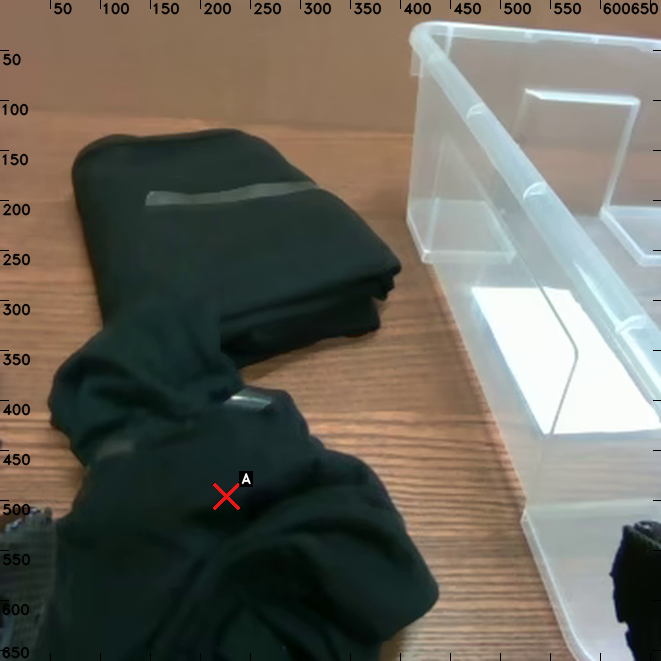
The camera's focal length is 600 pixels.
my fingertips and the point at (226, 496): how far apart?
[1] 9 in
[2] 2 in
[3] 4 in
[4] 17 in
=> 3
